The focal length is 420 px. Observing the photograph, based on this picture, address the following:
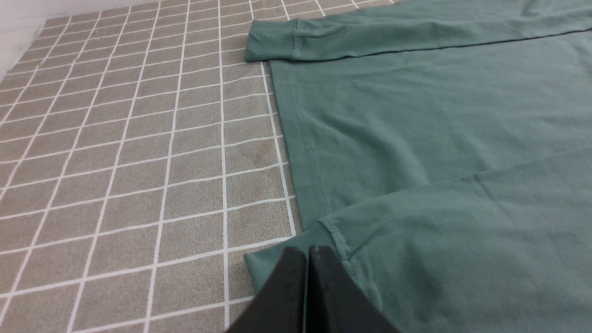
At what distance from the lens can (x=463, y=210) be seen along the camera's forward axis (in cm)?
28.8

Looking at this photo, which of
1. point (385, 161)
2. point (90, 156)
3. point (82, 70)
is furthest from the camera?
point (82, 70)

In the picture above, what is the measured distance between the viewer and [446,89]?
399mm

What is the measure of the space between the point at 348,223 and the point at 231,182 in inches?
4.07

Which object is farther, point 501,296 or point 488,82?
point 488,82

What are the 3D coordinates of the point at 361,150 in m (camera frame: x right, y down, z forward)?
(0.053, -0.018, 0.348)

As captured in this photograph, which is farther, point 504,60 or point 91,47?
point 91,47

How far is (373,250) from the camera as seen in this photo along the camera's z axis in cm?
27.1

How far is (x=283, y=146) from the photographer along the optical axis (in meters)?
0.363

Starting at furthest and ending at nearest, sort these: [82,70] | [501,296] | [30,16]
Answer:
[30,16]
[82,70]
[501,296]

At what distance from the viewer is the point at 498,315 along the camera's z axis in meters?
0.229

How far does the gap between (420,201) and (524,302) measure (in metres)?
0.091

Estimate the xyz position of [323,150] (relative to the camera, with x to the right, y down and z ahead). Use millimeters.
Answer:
(22, -18, 353)

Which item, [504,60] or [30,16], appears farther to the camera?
[30,16]

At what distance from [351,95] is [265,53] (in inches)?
5.35

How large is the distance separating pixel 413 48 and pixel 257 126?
0.202m

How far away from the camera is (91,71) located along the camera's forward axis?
52.0cm

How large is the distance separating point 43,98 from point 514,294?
1.648 ft

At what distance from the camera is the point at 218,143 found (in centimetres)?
37.8

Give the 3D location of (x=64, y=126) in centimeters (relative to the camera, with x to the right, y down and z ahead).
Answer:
(-23.8, -4.6, 42.9)

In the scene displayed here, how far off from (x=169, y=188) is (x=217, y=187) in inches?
1.59

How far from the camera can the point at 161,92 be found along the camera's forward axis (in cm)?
46.1

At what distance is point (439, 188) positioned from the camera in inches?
12.02
